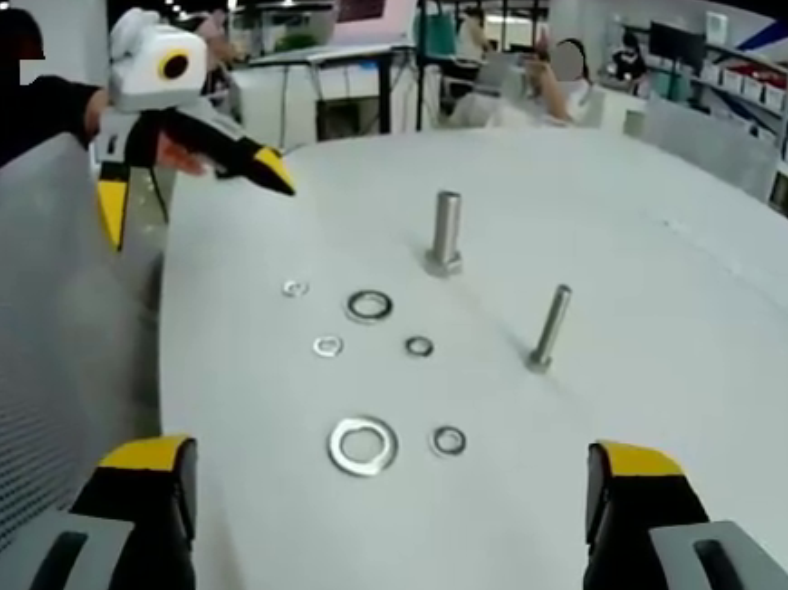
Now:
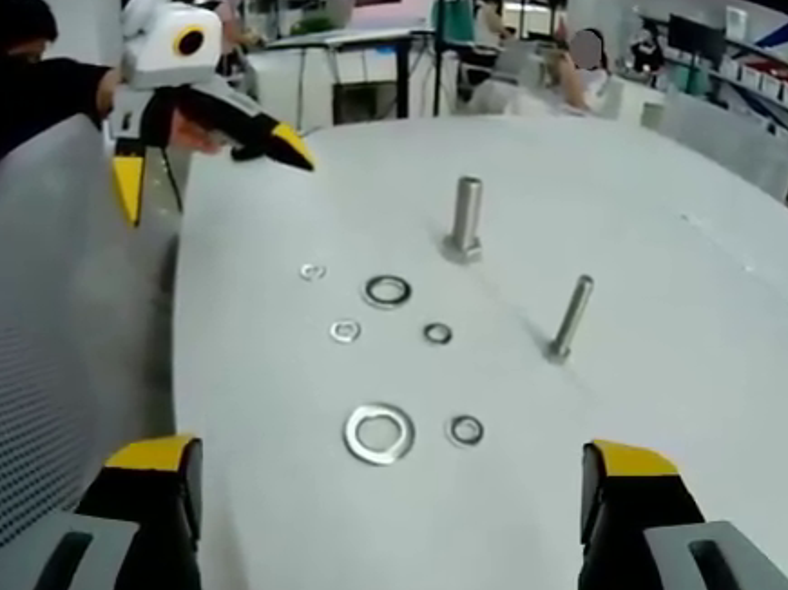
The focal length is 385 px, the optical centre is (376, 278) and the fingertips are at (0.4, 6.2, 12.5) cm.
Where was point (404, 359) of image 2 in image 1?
[387, 372]
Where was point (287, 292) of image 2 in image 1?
[270, 308]
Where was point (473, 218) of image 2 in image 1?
[453, 231]
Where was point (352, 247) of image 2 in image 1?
[334, 263]
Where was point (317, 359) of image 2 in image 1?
[302, 374]
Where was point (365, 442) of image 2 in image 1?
[349, 454]
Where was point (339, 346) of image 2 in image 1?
[323, 361]
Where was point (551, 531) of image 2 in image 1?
[540, 537]
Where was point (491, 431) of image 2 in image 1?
[474, 441]
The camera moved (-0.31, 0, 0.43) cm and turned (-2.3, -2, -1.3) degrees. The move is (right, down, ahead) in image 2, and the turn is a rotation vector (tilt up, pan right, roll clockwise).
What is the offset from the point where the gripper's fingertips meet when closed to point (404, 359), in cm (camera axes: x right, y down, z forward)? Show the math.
Match in image 1: (387, 372)
Lens distortion: small
With the camera's turn undone = (387, 372) rotated by (2.3, 2, 1.3) degrees = (398, 356)
Parallax in x = 398 - 404 = -6 px, too small to triangulate
Estimated depth ≈ 22.3 cm
Right of the camera = (x - centre x) × depth / focal length = (404 - 376) × 22.3 / 385 = 1.6 cm
Down from the camera = (y - centre y) × depth / focal length = (359 - 278) × 22.3 / 385 = 4.7 cm
From the fingertips = (right, down, depth) - fingertips = (1.6, 4.7, 22.3) - (0.4, 6.2, 12.5) = (1.2, -1.5, 9.8) cm
Between the fingers? no
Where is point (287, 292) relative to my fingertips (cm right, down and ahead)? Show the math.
Match in image 1: (270, 308)
Lens distortion: small
With the camera's turn undone = (270, 308) rotated by (2.3, 2, 1.3) degrees = (284, 290)
Parallax in x = 284 - 287 = -3 px, too small to triangulate
Estimated depth ≈ 27.5 cm
Right of the camera = (x - centre x) × depth / focal length = (287 - 376) × 27.5 / 385 = -6.4 cm
Down from the camera = (y - centre y) × depth / focal length = (292 - 278) × 27.5 / 385 = 1.0 cm
From the fingertips = (right, down, depth) - fingertips = (-6.4, 1.0, 27.5) - (0.4, 6.2, 12.5) = (-6.8, -5.2, 15.0) cm
Between the fingers? no
